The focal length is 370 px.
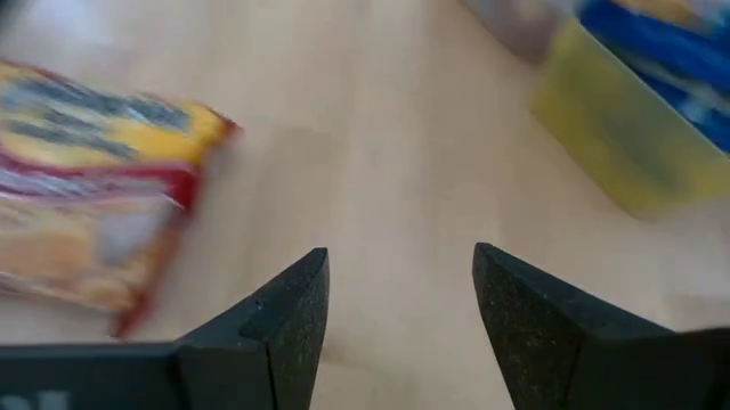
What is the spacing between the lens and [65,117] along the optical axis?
170mm

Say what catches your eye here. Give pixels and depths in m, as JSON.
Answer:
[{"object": "loose packet", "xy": [79, 216], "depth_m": 0.148}]

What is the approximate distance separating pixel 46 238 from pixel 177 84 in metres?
0.128

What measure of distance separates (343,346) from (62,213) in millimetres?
133

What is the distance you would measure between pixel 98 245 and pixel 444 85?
0.221 metres

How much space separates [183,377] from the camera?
3.8 cm

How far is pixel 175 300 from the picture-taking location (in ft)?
0.586

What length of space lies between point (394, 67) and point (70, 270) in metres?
0.217

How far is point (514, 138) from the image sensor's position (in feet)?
0.806

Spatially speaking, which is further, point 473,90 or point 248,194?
point 473,90

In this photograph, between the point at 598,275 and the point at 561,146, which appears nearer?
the point at 598,275

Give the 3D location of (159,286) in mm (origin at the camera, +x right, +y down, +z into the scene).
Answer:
(-101, 40, 181)

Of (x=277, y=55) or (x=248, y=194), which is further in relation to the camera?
(x=277, y=55)

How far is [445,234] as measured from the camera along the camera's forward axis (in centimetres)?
21.0

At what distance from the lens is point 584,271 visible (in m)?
0.210

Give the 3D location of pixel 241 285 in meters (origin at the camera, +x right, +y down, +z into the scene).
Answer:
(-0.062, 0.041, 0.185)

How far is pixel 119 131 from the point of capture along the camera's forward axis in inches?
6.69

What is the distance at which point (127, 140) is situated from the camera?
6.62 inches
